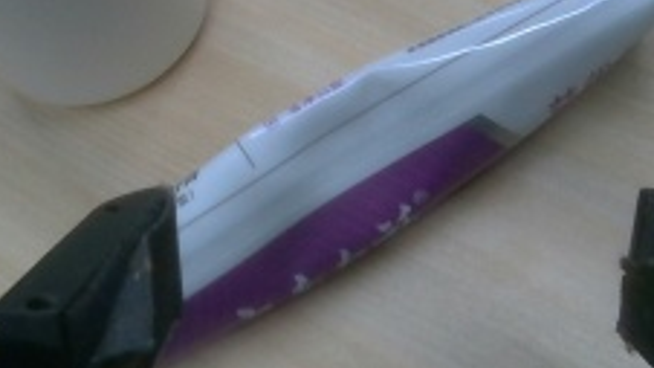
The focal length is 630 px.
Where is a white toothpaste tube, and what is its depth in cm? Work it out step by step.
Location: (342, 169)
Endpoints: (399, 50), (477, 172)
Size in the image = √((477 - 399)² + (172 - 50)²) = 145 px
Real size ≈ 3.4 cm
Distance = focal length · real size / size in the image = 630 · 3.4 / 145 = 14.8 cm
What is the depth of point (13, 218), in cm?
17.7
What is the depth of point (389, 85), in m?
0.137
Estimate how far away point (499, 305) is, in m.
0.149
